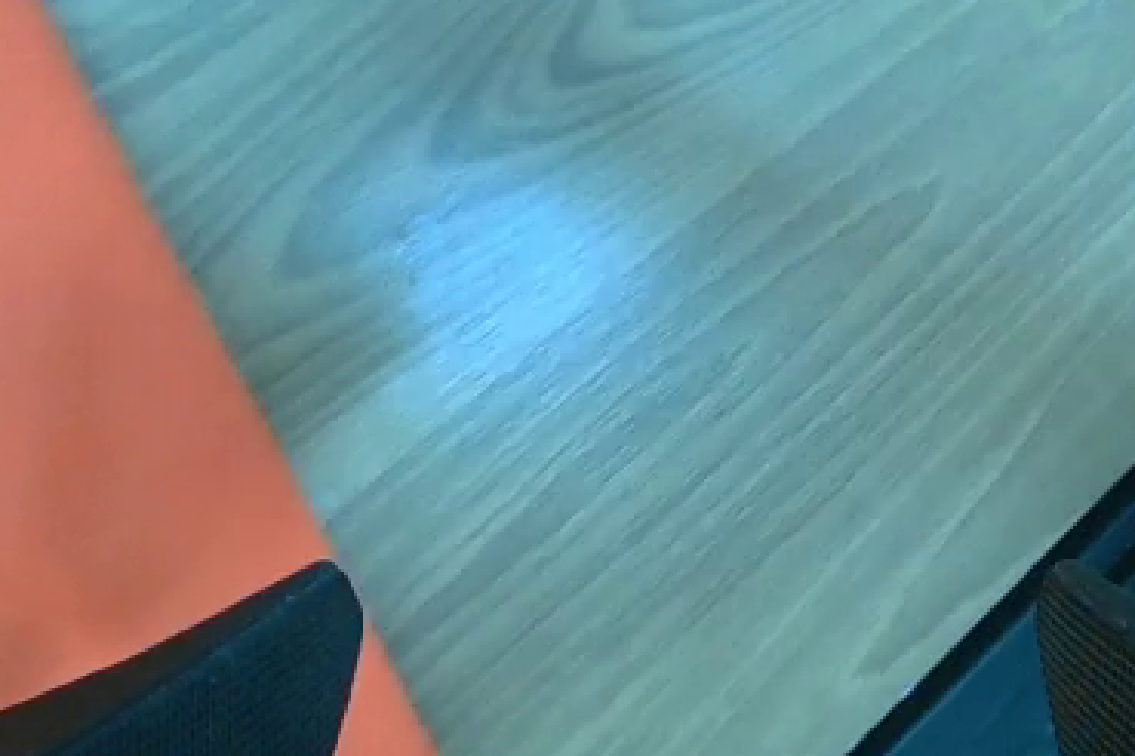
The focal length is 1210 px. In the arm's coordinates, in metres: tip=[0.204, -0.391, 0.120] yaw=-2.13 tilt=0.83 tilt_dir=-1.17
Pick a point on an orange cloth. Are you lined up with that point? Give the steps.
Orange cloth: at (16, 474)
Spot straight below the gripper: (416, 426)
Offset right in the picture ≈ -0.070 m
Offset up in the picture ≈ 0.000 m
Picture right, in the arm's axes = (cos(yaw), sin(yaw)) = (cos(-2.13), sin(-2.13)) = (-0.531, -0.848)
Picture up, in the arm's axes = (-sin(yaw), cos(yaw)) = (0.848, -0.531)
Move = offset right × picture right + offset up × picture up = -0.070 × (-0.531, -0.848) + 0.000 × (0.848, -0.531) = (0.037, 0.059) m
New position = tip + move = (0.204, -0.391) + (0.037, 0.059) = (0.241, -0.332) m
Distance to move = √(0.037² + 0.059²) = 0.070 m
Lined up (within 0.02 m)? 0.070 ≥ 0.02, so no
